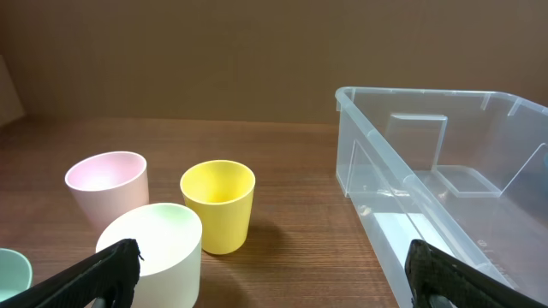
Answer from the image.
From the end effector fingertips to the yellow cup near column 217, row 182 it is 241mm.
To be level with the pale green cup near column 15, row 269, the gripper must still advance 101mm.
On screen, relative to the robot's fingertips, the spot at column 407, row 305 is lower.
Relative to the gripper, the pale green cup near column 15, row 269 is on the left.
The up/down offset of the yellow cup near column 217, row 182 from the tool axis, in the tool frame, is 102mm down.
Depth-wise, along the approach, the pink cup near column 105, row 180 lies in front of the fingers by 199mm.
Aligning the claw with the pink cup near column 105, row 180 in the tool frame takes 193mm left and 93mm down.
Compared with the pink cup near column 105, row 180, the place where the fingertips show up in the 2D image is lower.
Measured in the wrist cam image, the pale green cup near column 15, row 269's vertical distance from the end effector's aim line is 124mm down.
